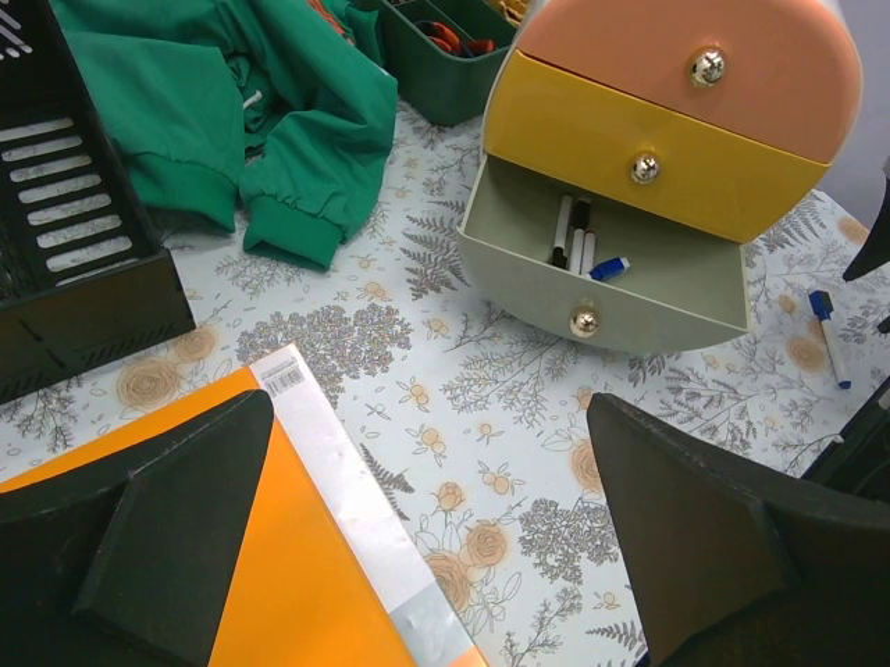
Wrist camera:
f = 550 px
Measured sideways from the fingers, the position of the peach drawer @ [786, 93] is 21 centimeters right.
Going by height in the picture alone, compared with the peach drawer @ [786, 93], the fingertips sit lower.
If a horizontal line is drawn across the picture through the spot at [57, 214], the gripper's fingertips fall below it.
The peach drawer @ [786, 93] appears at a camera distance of 32 centimeters.
